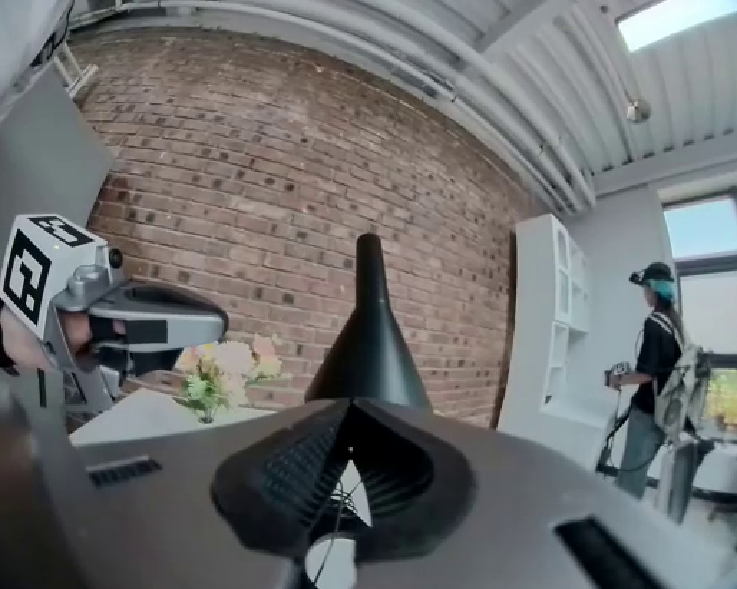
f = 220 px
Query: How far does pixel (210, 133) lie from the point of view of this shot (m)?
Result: 0.594 metres
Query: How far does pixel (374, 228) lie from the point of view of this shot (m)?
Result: 0.897 metres
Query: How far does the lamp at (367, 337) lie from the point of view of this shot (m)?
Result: 0.249 metres
